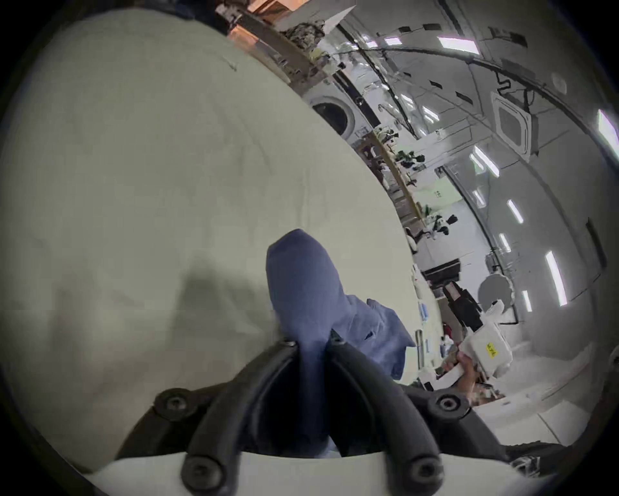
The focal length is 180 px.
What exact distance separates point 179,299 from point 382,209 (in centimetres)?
90.7

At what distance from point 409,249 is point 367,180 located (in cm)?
56.6

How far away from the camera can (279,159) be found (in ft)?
1.00

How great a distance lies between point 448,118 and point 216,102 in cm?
842.7

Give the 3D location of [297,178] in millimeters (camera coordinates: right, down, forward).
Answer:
(-22, -132, 331)

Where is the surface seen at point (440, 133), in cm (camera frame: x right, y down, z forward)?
(478.1, -420.8, 471.1)

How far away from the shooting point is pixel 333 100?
109.1cm

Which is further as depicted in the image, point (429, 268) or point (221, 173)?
point (429, 268)

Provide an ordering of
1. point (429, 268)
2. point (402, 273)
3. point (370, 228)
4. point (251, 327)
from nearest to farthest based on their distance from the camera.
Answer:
point (251, 327) → point (370, 228) → point (402, 273) → point (429, 268)

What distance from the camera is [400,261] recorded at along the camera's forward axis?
0.76m

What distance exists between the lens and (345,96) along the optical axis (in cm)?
104.8

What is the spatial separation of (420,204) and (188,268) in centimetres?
569.5

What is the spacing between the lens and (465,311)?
0.26 metres

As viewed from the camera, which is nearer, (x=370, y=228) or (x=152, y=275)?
(x=152, y=275)

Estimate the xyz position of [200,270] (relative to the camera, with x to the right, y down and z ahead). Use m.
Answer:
(-0.097, 0.019, 0.145)

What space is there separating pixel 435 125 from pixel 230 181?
874.0 centimetres

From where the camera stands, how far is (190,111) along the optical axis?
172 millimetres

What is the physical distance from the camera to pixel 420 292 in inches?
32.31

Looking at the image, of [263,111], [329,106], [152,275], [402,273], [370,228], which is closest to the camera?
[152,275]

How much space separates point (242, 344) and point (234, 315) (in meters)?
0.03

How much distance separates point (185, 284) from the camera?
5.15 inches

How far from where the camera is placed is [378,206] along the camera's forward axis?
2.687 feet

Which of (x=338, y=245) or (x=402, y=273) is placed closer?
(x=338, y=245)
